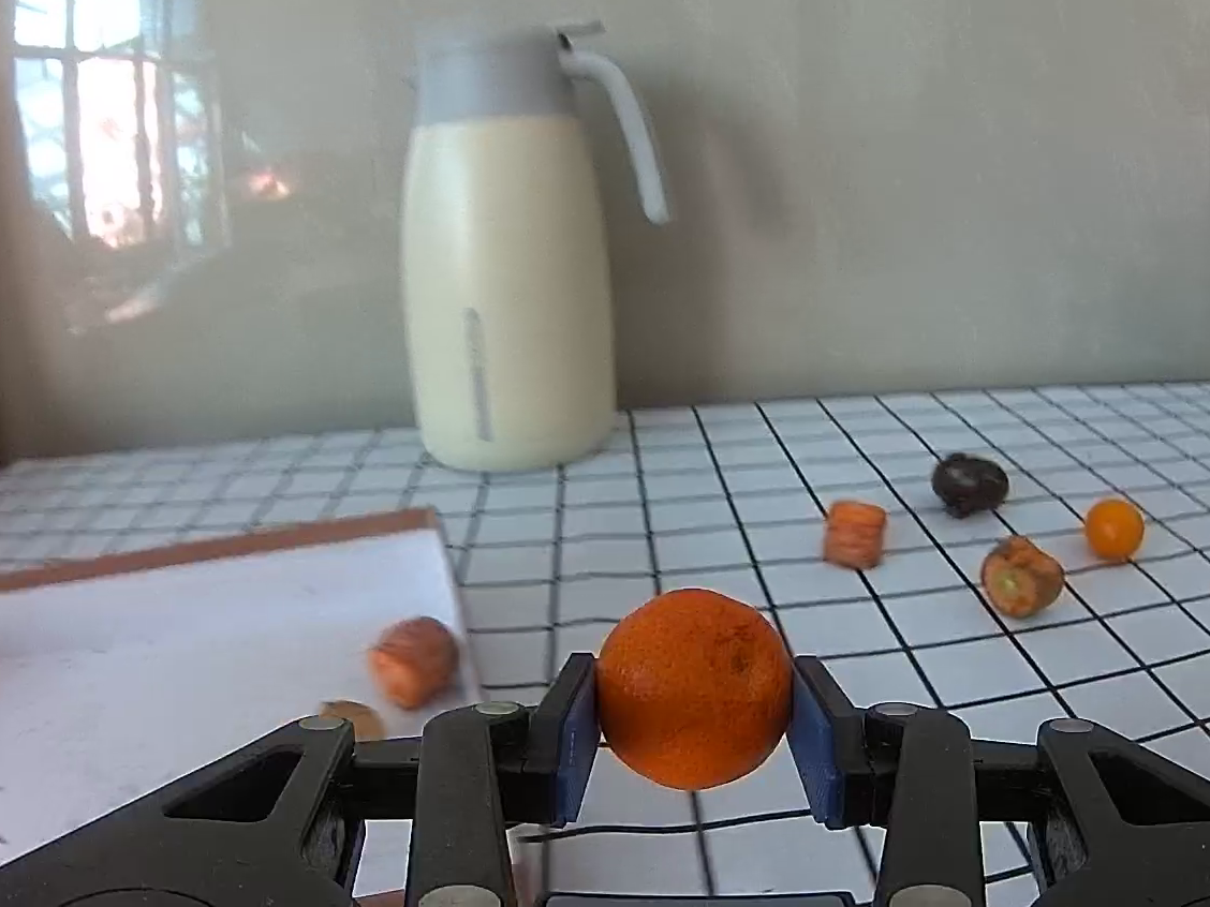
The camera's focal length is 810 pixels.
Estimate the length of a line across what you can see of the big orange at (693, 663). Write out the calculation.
Real size ≈ 3.6 cm
Edge pixels: (693, 589), (693, 789)
Apparent size = 789 - 589 = 200 px
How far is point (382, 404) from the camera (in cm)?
61.1
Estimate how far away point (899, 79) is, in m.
0.566
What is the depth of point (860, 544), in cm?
37.4
